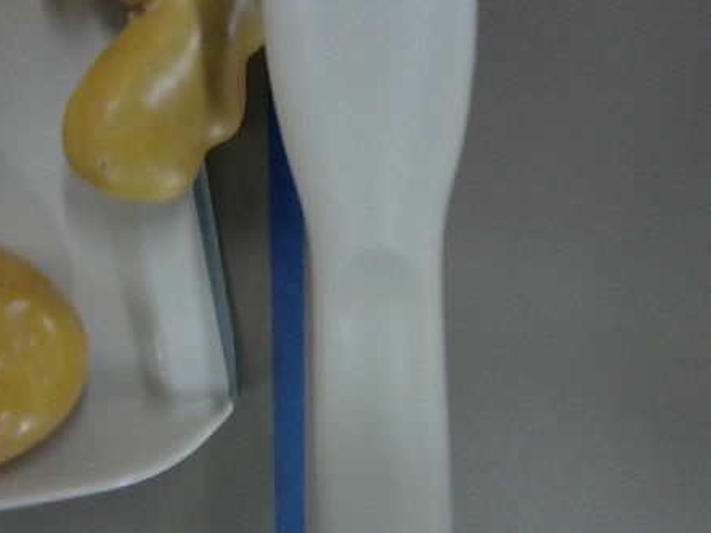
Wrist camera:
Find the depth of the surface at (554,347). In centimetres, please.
That's 23.8 cm.
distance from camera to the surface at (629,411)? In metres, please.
Maybe 0.246 m.
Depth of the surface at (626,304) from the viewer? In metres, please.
Estimated at 0.234 m.
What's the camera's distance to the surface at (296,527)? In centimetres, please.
25.3 cm.
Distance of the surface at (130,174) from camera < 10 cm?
No
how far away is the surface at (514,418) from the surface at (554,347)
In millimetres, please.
Roughly 27 mm in a straight line.
